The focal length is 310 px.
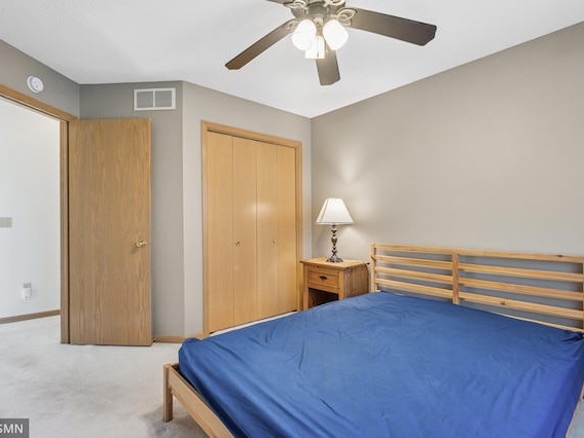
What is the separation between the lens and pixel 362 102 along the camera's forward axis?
11.4ft

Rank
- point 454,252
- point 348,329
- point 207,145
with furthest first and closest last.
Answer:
point 207,145, point 454,252, point 348,329

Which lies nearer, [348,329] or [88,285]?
[348,329]

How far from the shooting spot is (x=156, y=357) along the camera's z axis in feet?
8.75

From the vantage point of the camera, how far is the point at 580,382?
5.31 feet

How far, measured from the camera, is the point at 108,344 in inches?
113

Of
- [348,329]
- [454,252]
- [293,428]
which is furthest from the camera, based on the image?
[454,252]

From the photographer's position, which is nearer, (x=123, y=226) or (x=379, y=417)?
(x=379, y=417)

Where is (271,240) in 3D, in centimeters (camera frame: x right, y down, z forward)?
(-25, 26, 375)

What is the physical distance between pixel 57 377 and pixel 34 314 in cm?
192

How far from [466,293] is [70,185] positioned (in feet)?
12.1

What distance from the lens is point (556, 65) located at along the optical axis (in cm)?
225

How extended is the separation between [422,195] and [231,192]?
1.96 m

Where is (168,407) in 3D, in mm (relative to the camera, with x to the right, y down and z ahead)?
(-723, 1099, 1789)

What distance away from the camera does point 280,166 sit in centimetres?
384

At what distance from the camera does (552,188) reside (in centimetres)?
227

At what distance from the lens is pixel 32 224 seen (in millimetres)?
3690

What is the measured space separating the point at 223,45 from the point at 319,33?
0.98m

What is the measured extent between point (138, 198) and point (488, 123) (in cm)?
314

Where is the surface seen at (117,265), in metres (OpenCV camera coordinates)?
(-1.65, 0.44, 2.89)

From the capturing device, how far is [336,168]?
3.79 meters

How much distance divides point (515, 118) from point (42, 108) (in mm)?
3866

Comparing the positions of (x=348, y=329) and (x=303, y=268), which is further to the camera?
(x=303, y=268)
